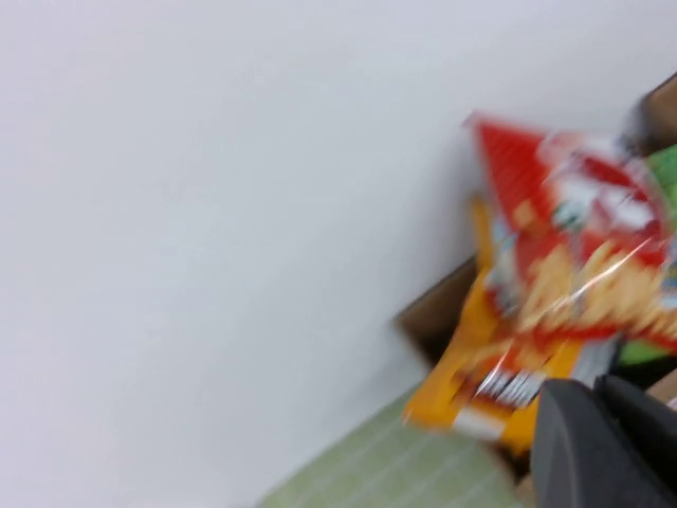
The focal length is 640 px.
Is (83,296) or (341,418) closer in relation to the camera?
(83,296)

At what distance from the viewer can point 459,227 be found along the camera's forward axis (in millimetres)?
665

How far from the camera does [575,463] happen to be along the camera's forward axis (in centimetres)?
8.3

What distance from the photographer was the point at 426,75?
541 mm

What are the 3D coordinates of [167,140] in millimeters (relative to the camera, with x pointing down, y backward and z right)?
(-94, -487, -127)

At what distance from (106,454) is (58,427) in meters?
0.069

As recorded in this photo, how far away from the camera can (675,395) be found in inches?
21.40

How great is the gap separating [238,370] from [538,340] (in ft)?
1.001

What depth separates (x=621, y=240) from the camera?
511mm

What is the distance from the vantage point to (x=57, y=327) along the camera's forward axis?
1.811ft

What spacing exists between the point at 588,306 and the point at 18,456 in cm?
54.2

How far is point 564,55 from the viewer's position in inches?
23.09

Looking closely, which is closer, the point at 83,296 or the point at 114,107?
the point at 114,107

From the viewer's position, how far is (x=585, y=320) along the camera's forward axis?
0.515m

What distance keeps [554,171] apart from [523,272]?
0.292 ft

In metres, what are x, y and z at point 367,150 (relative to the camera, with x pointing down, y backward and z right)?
(-0.099, -0.563, 0.029)

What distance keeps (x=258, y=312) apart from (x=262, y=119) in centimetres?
20.4

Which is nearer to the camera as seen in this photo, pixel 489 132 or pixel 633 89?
pixel 489 132

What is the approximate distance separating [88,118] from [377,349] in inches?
16.09

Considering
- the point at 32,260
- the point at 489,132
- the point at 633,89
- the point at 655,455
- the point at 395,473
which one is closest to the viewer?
the point at 655,455

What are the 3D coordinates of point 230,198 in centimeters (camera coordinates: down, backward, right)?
(-5.5, -53.8, -8.9)

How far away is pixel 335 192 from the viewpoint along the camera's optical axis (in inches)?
22.69

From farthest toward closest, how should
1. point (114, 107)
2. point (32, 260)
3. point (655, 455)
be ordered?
point (32, 260) → point (114, 107) → point (655, 455)
